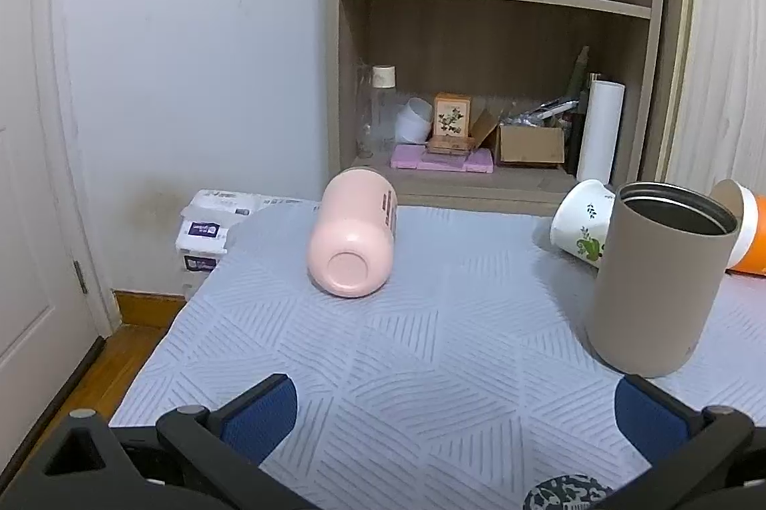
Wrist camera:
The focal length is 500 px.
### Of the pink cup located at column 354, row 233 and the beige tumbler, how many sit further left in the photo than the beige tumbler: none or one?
one

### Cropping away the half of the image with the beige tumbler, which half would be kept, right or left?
left

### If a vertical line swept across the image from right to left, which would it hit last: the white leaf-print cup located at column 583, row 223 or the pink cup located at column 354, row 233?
the pink cup

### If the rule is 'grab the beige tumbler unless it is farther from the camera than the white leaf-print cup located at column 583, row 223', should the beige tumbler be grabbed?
yes

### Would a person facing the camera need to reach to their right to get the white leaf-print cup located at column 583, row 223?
no

